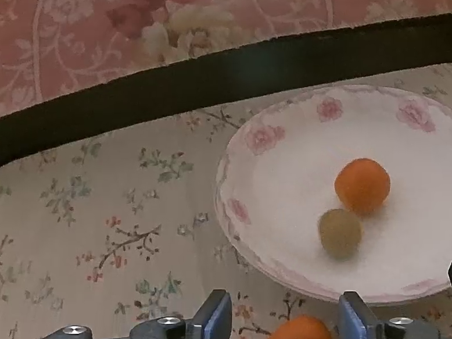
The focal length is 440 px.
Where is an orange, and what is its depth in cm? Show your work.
Pixel: (364, 184)
Edges: (344, 167), (381, 204)
Size in the image = sqrt((381 - 344)^2 + (204 - 167)^2) = 52 px
Actual size: about 3.2 cm
Depth = focal length * actual size / size in the image = 440 * 3.2 / 52 = 27.1 cm
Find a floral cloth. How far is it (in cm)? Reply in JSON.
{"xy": [103, 234], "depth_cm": 28.1}
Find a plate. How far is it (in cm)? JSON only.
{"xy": [448, 205], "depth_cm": 26.7}
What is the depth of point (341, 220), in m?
0.246
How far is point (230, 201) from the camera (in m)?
0.257
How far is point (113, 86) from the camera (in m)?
0.328
